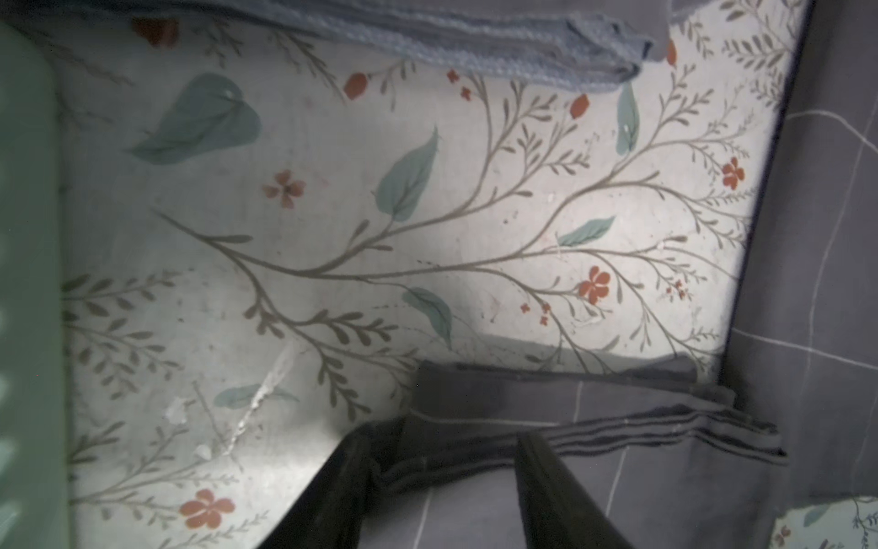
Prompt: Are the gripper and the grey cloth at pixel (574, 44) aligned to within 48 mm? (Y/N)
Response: N

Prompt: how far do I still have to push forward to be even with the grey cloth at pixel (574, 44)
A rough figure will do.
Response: approximately 5 cm

